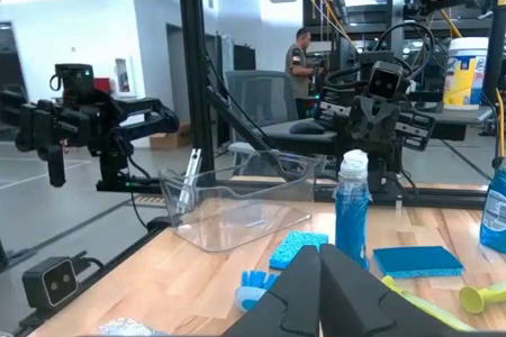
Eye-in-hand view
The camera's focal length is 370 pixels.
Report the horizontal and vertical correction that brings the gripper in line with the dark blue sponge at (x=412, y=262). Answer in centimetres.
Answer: Right by 16.2 centimeters, down by 20.0 centimeters
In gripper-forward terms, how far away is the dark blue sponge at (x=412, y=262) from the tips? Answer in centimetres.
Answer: ~33.6 centimeters
